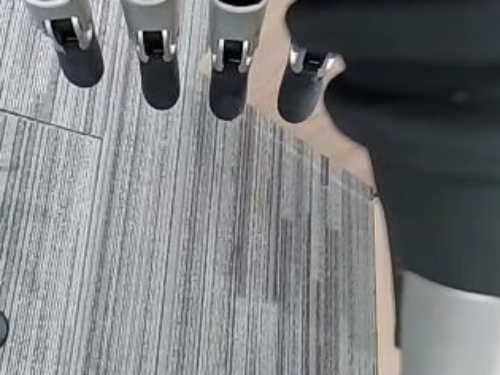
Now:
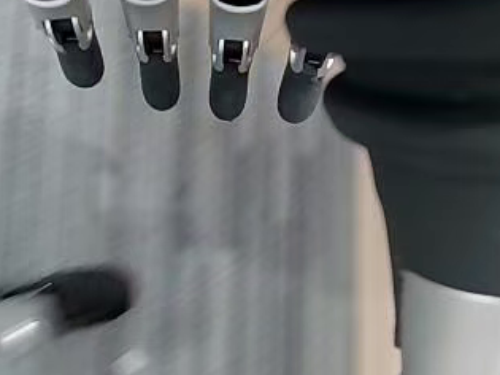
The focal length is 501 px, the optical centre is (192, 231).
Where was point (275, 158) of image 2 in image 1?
[313, 222]
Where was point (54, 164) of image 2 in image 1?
[142, 216]
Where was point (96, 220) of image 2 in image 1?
[172, 265]
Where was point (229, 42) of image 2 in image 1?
on the gripper
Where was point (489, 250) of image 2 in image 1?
on the gripper
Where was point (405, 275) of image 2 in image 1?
on the gripper
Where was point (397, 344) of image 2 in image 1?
on the gripper
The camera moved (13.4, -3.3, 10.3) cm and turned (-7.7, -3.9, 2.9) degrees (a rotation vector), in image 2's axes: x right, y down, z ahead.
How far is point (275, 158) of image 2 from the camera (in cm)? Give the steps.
In image 1: (313, 222)
Lens distortion: small
With the camera's turn undone = (313, 222) rotated by (7.7, 3.9, -2.9) degrees = (349, 146)
Disparity in x = 349 - 275 = 74 px
Pixels from centre = 349 - 192 = 157 px
Depth = (focal length * move right - pixels from centre * move ahead) / disparity = (501 * 13.4 - 157 * 10.3) / 74 = (6713.4 - 1617.1) / 74 = 5096.3 / 74 = 68.9 cm
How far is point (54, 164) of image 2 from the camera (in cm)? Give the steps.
In image 1: (142, 216)
Lens distortion: small
With the camera's turn undone = (142, 216) rotated by (7.7, 3.9, -2.9) degrees = (173, 150)
Disparity in x = 173 - 54 = 119 px
Pixels from centre = 173 - 192 = -19 px
Depth = (focal length * move right - pixels from centre * move ahead) / disparity = (501 * 13.4 - (-19) * 10.3) / 119 = (6713.4 - (-195.7)) / 119 = 6909.1 / 119 = 58.1 cm
